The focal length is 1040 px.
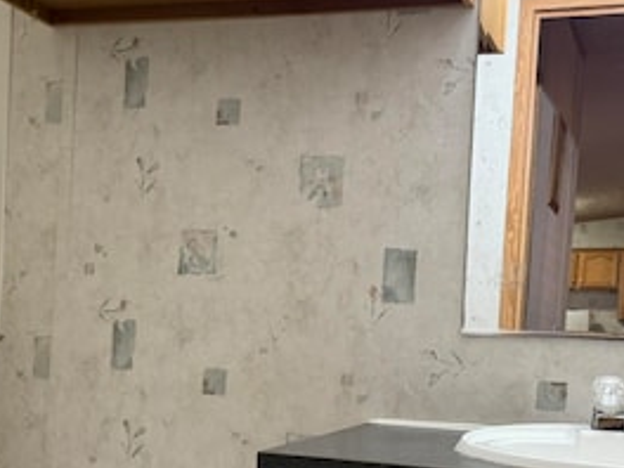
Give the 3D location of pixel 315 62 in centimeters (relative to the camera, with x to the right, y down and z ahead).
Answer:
(1, -30, 187)

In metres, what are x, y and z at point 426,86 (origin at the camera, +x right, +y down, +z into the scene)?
(0.19, -0.25, 1.80)

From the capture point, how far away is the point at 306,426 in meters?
1.81

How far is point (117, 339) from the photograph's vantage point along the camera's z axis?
76.9 inches

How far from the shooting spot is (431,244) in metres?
1.78

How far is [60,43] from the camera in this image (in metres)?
2.05

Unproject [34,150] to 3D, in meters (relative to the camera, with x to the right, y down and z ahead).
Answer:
(-0.54, -0.16, 2.05)

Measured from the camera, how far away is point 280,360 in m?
1.84

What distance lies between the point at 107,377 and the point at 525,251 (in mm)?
809

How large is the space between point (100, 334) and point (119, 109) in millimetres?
428

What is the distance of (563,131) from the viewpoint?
1733 millimetres

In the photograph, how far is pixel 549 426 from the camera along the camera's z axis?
1556 mm

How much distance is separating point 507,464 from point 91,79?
3.85ft

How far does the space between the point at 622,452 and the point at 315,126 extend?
30.5 inches

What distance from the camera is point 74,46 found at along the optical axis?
204cm

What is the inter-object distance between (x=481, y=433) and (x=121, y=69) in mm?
991

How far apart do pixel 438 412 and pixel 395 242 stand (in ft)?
0.98

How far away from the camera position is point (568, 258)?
1.70 metres
